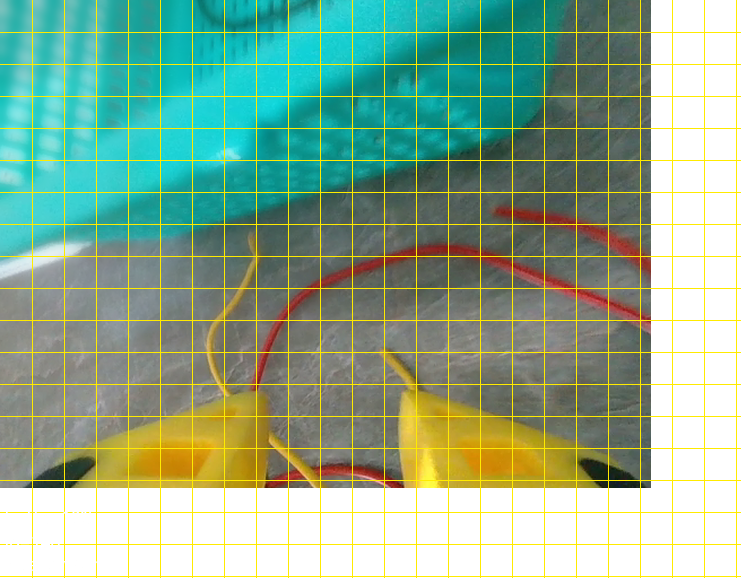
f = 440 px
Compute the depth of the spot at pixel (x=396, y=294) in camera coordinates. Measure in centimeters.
16
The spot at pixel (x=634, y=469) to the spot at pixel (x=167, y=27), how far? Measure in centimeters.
31
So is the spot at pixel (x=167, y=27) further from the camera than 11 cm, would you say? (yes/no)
yes
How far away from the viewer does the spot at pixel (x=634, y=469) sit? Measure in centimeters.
11
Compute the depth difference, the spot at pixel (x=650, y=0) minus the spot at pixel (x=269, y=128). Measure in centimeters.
7
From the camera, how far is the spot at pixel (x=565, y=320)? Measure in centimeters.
13
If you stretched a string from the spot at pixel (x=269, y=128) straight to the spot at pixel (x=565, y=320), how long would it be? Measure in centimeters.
11
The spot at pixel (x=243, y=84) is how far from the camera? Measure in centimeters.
6
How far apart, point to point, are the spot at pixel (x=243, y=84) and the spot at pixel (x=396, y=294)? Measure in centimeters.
11
